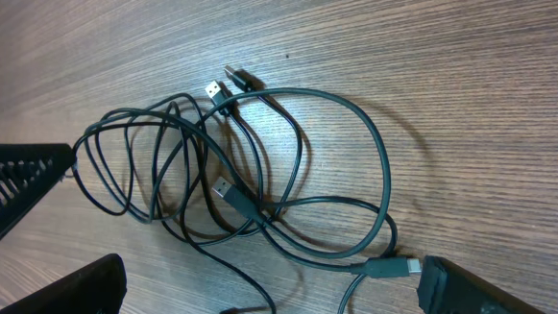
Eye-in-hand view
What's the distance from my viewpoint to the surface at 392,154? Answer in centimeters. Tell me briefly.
In this image, the depth of the surface at 392,154 is roughly 19.5 cm.
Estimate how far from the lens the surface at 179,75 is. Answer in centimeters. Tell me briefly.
In camera coordinates, the surface at 179,75 has a depth of 29.3 cm.
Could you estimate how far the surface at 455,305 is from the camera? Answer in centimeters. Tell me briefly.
From where the picture was taken, the surface at 455,305 is about 8.0 cm away.
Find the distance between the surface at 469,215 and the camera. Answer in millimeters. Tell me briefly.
In camera coordinates, the surface at 469,215 has a depth of 174 mm.
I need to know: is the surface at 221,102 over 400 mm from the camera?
no
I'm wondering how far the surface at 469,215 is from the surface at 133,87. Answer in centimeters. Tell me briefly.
Measured in 3D, the distance from the surface at 133,87 to the surface at 469,215 is 32.2 cm.
